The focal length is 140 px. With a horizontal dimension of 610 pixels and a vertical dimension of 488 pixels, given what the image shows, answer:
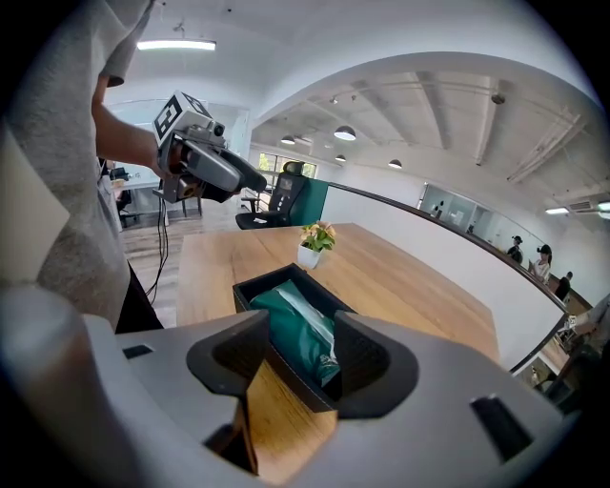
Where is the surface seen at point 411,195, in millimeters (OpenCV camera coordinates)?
(3679, -1595, 4204)

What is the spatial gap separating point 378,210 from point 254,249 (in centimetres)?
80.4

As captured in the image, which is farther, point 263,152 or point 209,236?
point 263,152

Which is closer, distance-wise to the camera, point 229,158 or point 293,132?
point 229,158

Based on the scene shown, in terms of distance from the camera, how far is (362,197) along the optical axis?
963 mm

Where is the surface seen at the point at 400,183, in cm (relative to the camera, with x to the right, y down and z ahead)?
(341.3, -208.2, 437.6)

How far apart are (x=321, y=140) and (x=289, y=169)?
4.846 meters

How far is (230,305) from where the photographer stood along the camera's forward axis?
26.7 centimetres

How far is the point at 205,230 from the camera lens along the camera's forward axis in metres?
2.071

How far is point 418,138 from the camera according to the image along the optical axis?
344.7cm

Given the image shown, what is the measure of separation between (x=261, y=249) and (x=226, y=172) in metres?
0.363

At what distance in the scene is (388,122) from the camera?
3.294 m

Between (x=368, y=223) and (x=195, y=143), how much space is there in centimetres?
100.3

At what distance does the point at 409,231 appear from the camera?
28.75 inches

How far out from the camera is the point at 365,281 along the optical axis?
0.436m

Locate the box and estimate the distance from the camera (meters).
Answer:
(276, 283), 0.259 meters

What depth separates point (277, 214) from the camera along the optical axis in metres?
1.521

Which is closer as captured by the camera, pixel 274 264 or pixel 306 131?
pixel 274 264
